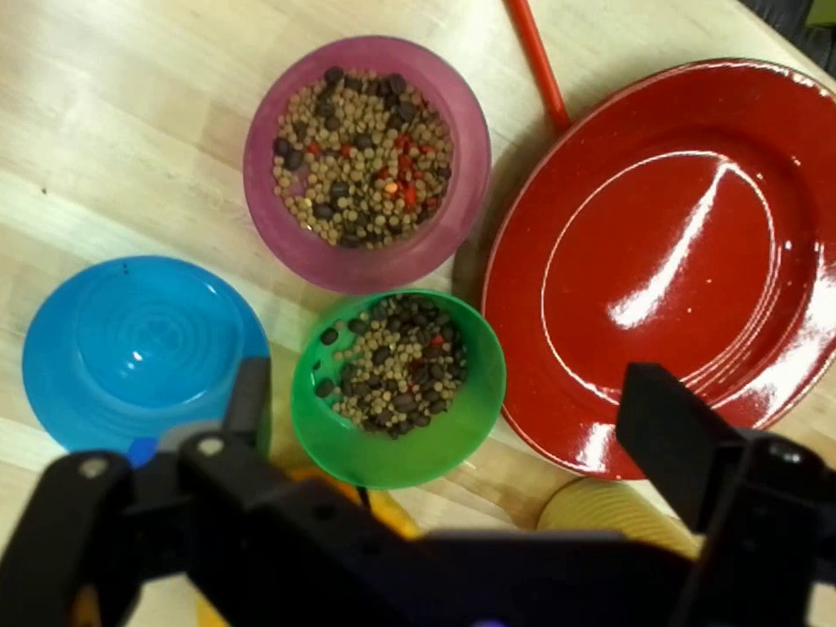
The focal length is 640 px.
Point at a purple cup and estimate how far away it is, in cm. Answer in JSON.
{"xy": [353, 271], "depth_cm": 34.6}
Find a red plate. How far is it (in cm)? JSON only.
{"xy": [687, 249], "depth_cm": 39.4}
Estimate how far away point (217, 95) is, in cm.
32.0
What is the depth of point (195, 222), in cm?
34.0
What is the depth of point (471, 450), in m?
0.362
